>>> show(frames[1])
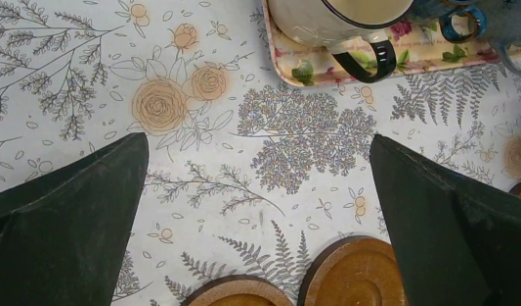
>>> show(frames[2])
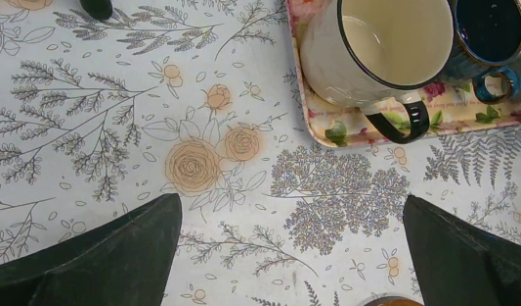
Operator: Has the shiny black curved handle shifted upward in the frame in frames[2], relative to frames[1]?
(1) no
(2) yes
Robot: (1) no
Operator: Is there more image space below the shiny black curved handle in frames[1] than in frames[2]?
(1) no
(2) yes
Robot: (2) yes
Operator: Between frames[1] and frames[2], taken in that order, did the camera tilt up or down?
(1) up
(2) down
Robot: (1) up
